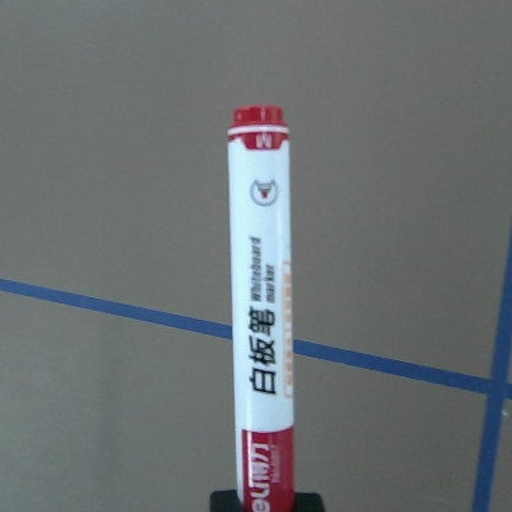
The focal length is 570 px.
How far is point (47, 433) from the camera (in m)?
0.47
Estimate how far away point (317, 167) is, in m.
0.38
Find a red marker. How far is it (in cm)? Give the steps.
Pixel: (258, 144)
Endpoints: (232, 309), (291, 308)
Span in pixels = √((291 − 232)² + (309 − 308)²) = 59 px
Actual span ≈ 1.4 cm
Distance from the camera = focal length × actual span / span in pixels = 570 × 1.4 / 59 = 13.5 cm
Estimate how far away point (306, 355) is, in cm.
39.3
